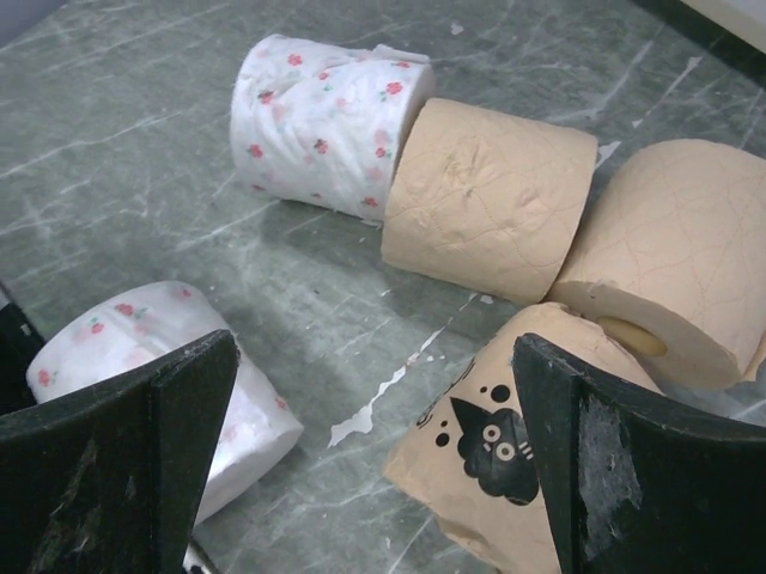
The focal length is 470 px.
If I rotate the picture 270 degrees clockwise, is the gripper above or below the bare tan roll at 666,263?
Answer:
below
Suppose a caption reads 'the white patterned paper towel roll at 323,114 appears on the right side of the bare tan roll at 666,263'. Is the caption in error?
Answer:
yes
